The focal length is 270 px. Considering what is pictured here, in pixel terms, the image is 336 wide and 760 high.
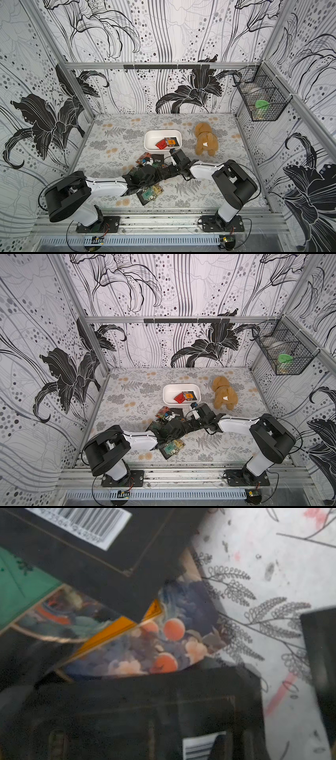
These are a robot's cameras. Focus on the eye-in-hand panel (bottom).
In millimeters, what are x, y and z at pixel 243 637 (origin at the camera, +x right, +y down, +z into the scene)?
(30, 2, 102)

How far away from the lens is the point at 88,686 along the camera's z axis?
0.11 meters

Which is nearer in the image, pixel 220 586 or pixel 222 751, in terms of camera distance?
pixel 222 751

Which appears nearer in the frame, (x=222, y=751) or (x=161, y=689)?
(x=222, y=751)

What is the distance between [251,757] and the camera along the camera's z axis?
81mm

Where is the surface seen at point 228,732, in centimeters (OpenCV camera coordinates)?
(2.2, 3.2, 9.6)

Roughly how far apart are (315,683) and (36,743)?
100 millimetres

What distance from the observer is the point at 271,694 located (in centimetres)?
9.8

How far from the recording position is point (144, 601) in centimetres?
9.6

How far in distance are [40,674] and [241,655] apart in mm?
73

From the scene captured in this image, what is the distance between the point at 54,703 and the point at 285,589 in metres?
0.09

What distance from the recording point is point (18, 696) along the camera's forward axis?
0.381ft

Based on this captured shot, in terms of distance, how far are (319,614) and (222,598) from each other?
38 mm

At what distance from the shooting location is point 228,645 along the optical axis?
4.15 inches

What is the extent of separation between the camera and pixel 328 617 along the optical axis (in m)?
0.09

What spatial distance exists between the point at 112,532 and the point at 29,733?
0.07 meters

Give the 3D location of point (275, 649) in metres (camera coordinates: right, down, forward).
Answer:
(0.041, 0.006, 0.096)

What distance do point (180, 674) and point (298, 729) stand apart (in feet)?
0.15

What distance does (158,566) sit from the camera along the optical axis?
9.6 cm

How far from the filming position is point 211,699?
0.10 meters
